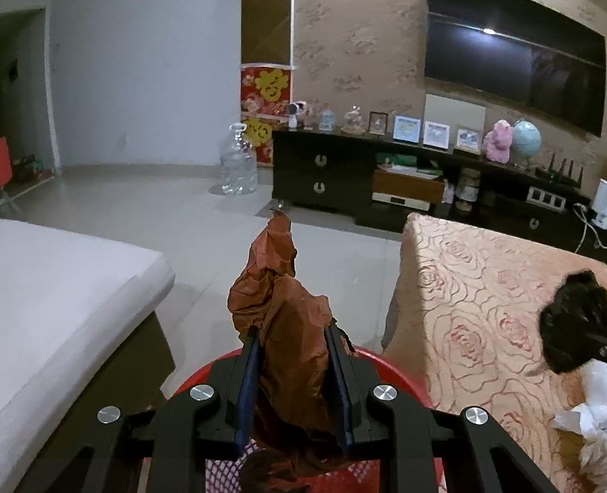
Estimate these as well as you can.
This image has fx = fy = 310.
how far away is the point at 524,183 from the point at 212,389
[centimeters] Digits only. 157.8
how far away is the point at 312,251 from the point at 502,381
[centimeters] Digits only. 104.8
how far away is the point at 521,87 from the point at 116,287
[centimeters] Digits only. 193.3
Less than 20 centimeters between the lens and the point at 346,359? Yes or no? yes
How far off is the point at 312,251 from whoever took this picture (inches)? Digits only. 51.4
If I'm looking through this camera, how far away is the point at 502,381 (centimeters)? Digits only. 28.8
